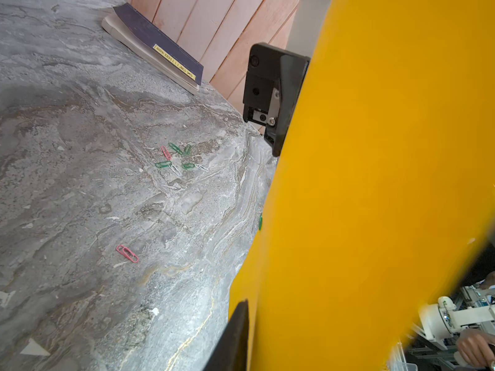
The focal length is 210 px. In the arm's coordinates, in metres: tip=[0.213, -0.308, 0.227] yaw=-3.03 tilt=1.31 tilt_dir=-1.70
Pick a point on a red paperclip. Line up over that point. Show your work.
Red paperclip: pixel (125, 249)
Going straight down, the gripper lands at: (134, 357)
Gap right in the picture ≈ -0.051 m
Gap up in the picture ≈ 0.093 m
Picture right, in the arm's axes = (cos(yaw), sin(yaw)) = (cos(-3.03), sin(-3.03)) = (-0.994, -0.111)
Picture up, in the arm's axes = (-sin(yaw), cos(yaw)) = (0.111, -0.994)
Move = gap right × picture right + gap up × picture up = -0.051 × (-0.994, -0.111) + 0.093 × (0.111, -0.994) = (0.061, -0.087) m
New position = tip + move = (0.213, -0.308) + (0.061, -0.087) = (0.274, -0.395) m
Length of the move = √(0.061² + (-0.087)²) = 0.106 m
Lined up to begin with (within 0.02 m)? 0.106 ≥ 0.02, so no
